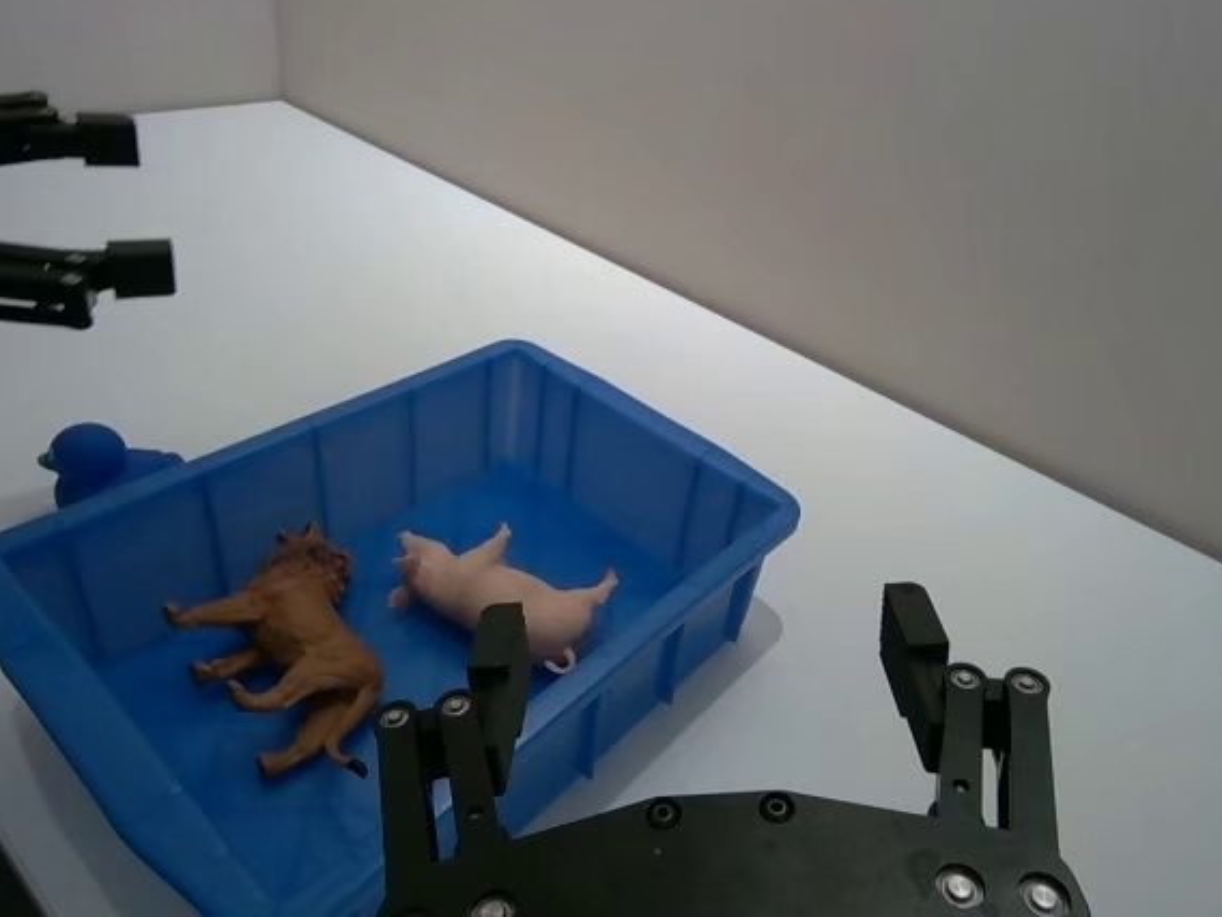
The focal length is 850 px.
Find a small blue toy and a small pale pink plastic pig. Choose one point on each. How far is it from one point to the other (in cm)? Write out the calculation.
Small blue toy: pixel (89, 455), depth ~ 34.8 cm
Small pale pink plastic pig: pixel (472, 582), depth ~ 33.6 cm
Difference in the image plane ~ 17.0 cm
Depth difference = 34.8 - 33.6 = 1.2 cm
Straight-line distance = sqrt(difference in the image plane**2 + depth difference**2) = sqrt(17.0**2 + 1.2**2) = 17.0 cm
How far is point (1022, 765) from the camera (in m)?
0.136
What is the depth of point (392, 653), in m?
0.333
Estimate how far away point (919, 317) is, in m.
0.589
